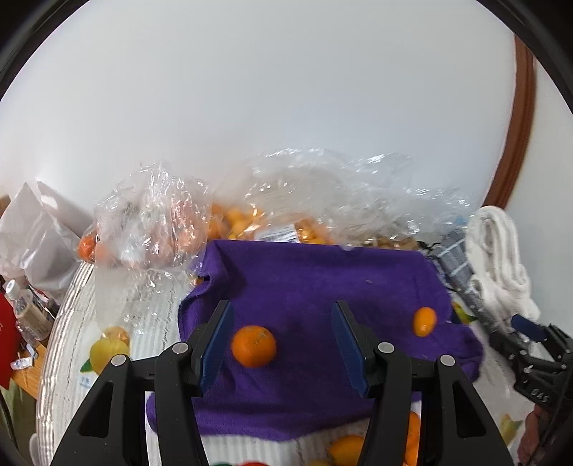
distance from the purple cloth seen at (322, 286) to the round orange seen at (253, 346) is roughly 0.13 m
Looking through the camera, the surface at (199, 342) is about 0.08 m away.
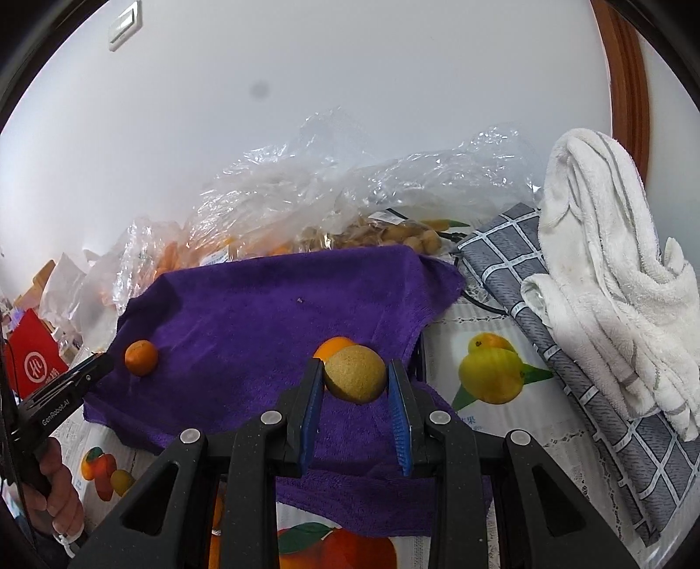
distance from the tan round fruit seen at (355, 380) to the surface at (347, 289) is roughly 0.16 m
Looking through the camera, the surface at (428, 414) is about 0.08 m away.
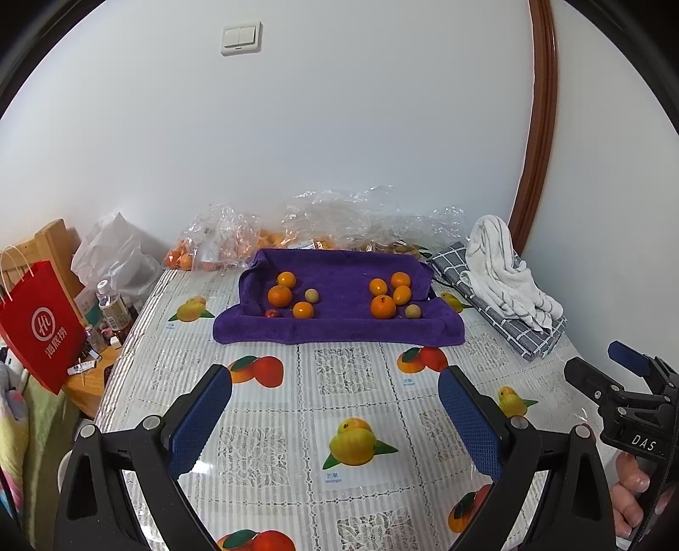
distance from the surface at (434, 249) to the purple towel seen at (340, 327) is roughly 0.35 m
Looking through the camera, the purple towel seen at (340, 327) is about 0.38 m away.
